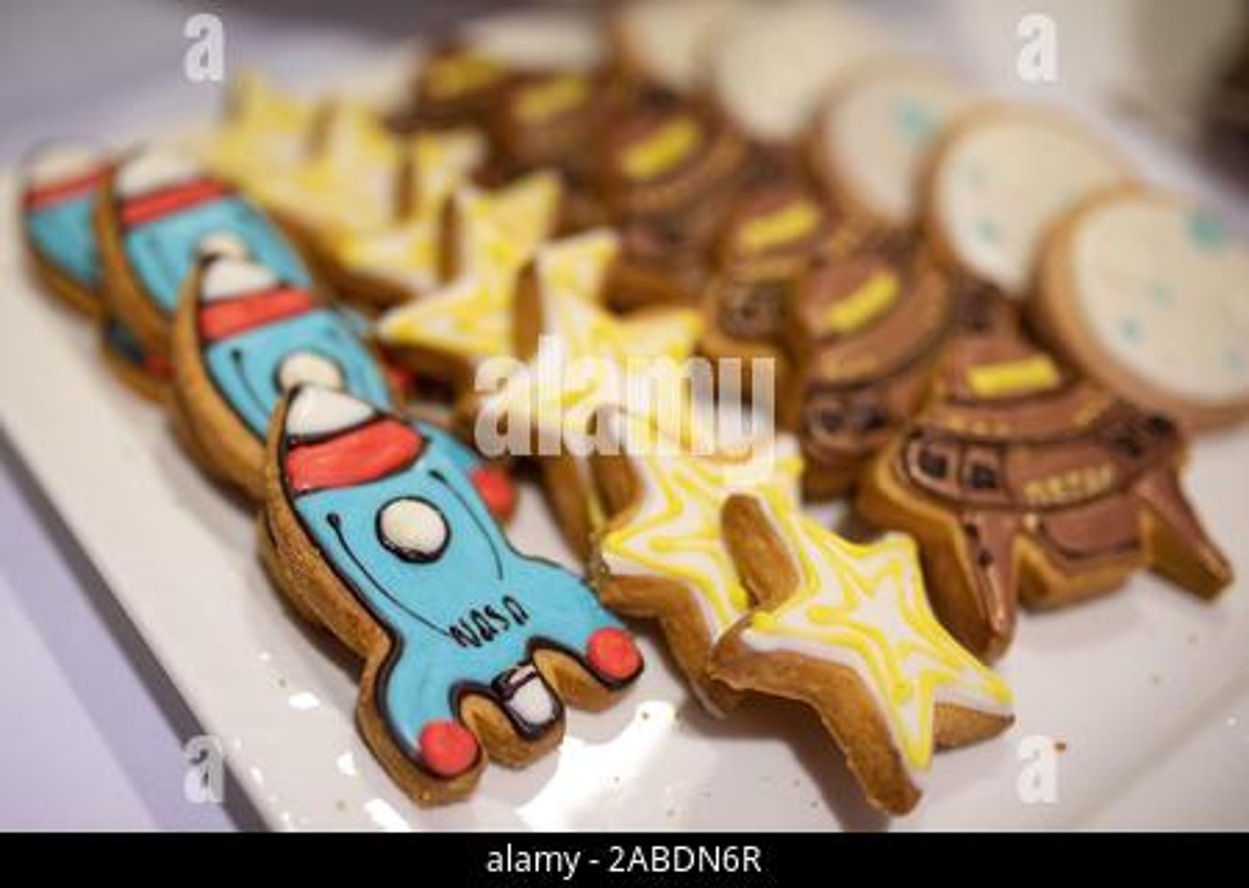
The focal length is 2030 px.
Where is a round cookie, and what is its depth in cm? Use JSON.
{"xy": [1011, 190], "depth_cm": 54.4}
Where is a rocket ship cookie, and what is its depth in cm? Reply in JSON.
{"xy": [431, 598], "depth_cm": 41.7}
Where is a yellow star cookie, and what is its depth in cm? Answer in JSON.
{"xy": [853, 645], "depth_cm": 41.3}
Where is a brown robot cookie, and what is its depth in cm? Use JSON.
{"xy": [1033, 492], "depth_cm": 45.9}
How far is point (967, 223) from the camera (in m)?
0.533
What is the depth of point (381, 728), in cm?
40.4
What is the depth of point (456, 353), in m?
0.476
